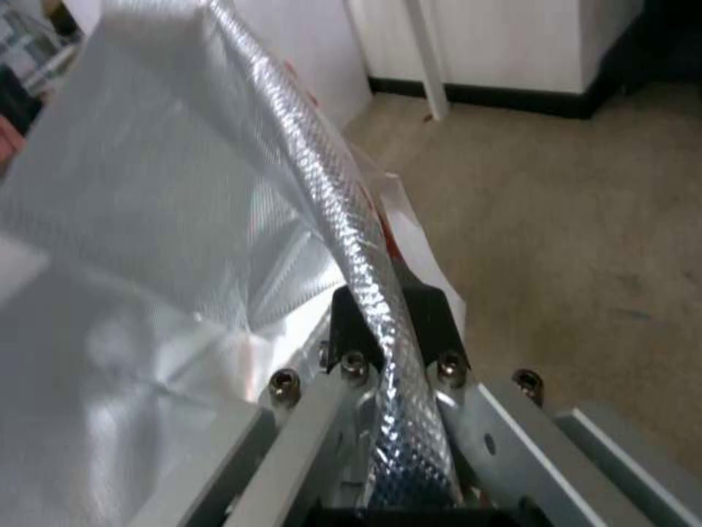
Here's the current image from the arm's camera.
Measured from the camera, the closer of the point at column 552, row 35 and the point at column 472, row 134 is the point at column 552, row 35.
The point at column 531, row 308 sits 25.2 inches from the camera.
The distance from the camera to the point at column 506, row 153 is 36.2 inches.
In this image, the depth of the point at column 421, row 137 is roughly 45.7 inches.
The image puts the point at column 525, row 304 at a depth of 25.7 inches.
